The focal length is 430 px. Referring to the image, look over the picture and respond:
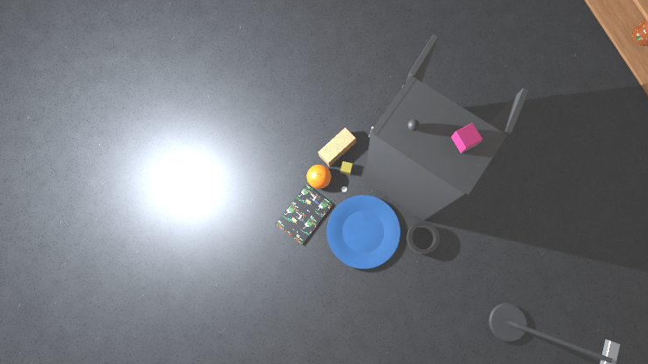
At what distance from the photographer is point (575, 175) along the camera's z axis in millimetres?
1422

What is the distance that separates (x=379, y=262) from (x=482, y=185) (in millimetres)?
440

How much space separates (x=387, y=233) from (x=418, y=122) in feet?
1.933

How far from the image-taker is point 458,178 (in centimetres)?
90.6

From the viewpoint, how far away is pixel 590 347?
1318 millimetres

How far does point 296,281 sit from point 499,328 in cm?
65.9

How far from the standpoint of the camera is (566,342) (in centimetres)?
106.4

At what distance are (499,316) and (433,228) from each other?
0.342 metres

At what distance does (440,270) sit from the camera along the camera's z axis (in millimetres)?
1393

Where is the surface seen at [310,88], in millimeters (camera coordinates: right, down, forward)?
(-50, -340, 1545)

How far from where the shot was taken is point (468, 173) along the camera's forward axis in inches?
35.70

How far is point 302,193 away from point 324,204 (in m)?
0.086

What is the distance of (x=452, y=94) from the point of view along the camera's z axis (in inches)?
59.26

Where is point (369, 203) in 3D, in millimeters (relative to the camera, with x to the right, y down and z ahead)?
(155, 71, 1437)

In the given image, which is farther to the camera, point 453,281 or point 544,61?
point 544,61

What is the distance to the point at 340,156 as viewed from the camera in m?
1.484

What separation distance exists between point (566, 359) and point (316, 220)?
89.7cm

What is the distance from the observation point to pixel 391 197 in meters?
1.435

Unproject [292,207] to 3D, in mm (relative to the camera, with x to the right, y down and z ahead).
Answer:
(-105, 87, 1454)
